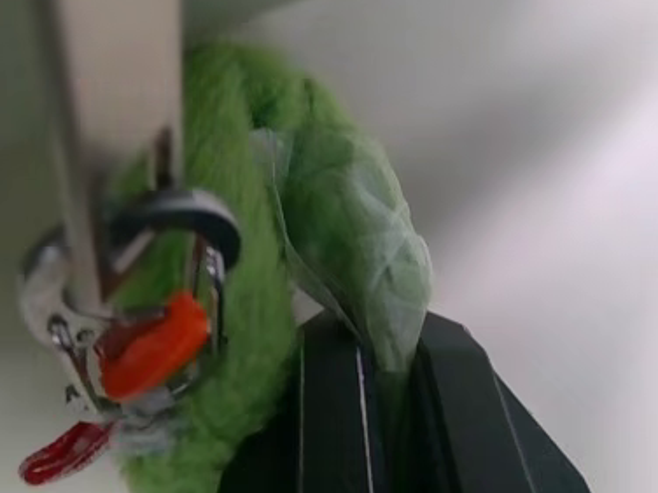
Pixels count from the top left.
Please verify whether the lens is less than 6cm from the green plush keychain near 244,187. no
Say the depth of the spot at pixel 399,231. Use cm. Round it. 8
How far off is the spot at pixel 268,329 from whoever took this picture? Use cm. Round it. 7
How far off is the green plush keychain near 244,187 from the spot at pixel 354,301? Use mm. 18
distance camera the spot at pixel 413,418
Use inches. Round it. 3
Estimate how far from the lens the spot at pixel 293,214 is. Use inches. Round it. 3
